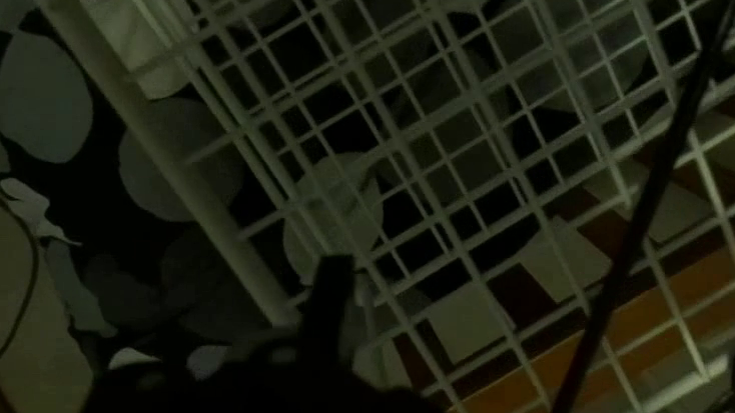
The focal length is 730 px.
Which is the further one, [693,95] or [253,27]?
[253,27]

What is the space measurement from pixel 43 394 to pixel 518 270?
3.698 feet

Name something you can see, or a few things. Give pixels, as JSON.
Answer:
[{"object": "hanger", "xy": [654, 186]}]

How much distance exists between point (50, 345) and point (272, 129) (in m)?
1.042

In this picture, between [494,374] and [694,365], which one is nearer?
[694,365]

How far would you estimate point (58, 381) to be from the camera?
56.60 inches

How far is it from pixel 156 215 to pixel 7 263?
898 mm

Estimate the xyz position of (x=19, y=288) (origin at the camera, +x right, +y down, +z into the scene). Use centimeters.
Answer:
(-62.0, 14.7, 135.9)

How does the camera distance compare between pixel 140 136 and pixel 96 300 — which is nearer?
pixel 140 136

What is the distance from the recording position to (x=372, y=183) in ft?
1.851

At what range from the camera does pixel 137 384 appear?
106 mm

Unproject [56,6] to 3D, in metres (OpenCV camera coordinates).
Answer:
(-0.073, -0.047, 0.178)

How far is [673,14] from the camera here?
1.794 feet

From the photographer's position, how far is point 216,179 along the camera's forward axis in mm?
575

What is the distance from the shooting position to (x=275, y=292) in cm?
22.1

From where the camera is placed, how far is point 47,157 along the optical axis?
563 millimetres

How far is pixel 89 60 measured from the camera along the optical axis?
18.6 centimetres

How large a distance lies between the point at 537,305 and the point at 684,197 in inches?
6.33
